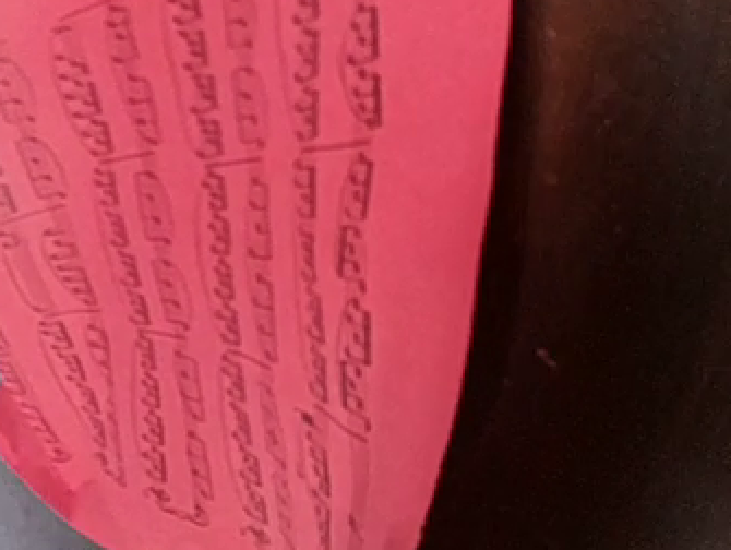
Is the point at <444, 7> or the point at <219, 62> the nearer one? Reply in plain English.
Comparing the point at <444, 7> and the point at <219, 62>, the smaller distance from the camera belongs to the point at <444, 7>.
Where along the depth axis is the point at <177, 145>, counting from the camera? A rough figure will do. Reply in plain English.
Seen from the camera, the point at <177, 145> lies at a depth of 17 cm.
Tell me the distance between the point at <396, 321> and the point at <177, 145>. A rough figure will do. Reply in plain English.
The straight-line distance between the point at <396, 321> and the point at <177, 145> is 7 cm.
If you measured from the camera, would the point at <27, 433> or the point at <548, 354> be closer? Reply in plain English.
Between the point at <548, 354> and the point at <27, 433>, the nearer to the camera turns out to be the point at <548, 354>.
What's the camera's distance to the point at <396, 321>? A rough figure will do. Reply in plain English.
Relative to the camera, the point at <396, 321> sits at a depth of 13 cm.
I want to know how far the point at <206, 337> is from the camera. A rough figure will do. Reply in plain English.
From the lens, the point at <206, 337> is about 18 cm away.
